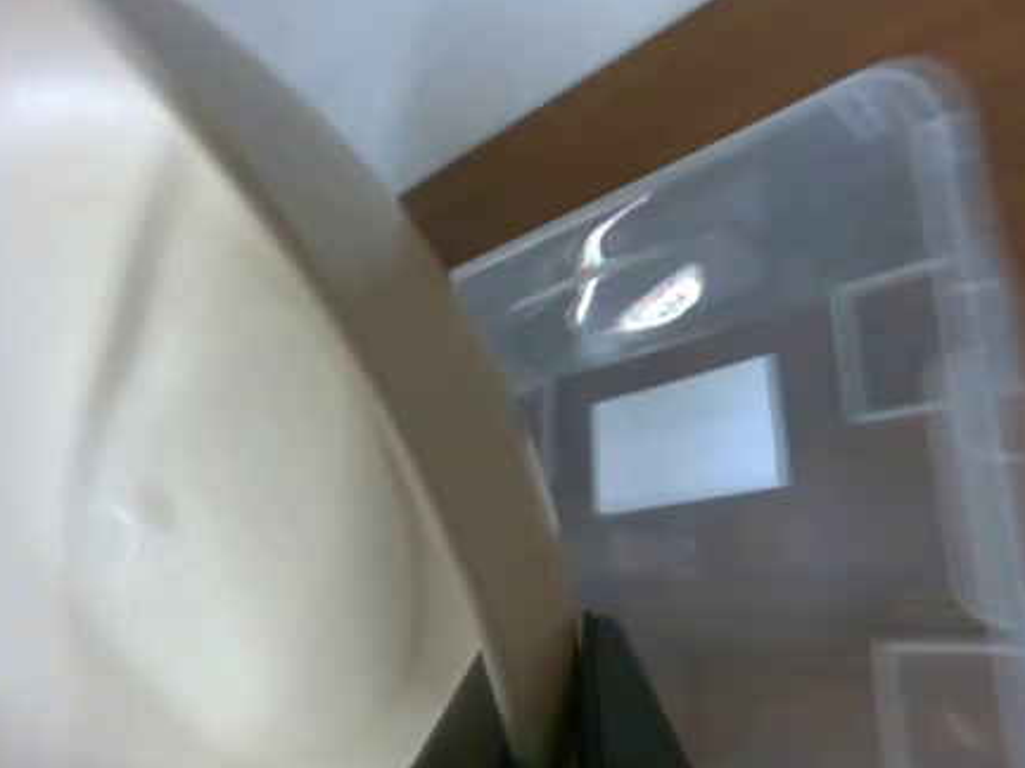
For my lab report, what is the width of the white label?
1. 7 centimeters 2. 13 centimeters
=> 1.
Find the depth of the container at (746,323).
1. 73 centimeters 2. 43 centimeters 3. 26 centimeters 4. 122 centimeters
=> 2.
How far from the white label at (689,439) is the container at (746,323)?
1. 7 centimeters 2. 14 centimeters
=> 1.
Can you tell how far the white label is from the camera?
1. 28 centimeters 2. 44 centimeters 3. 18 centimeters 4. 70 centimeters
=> 2.
